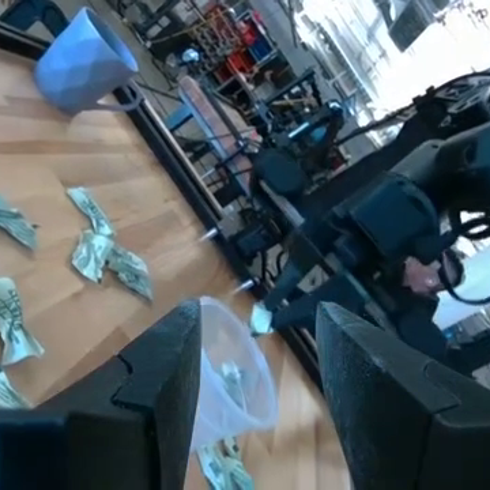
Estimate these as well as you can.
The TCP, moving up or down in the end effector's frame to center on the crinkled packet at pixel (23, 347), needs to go 98 millimeters down.
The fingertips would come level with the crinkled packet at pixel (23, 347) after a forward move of 143 millimeters.
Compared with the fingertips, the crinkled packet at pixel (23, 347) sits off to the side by 138 millimeters to the left.
